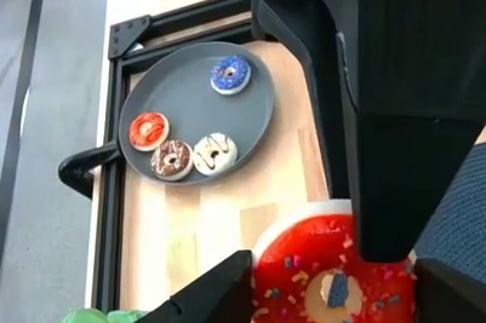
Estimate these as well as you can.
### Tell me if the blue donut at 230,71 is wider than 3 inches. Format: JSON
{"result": false}

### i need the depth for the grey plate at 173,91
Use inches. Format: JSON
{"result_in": 19.5}

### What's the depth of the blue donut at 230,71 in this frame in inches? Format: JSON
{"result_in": 18.6}

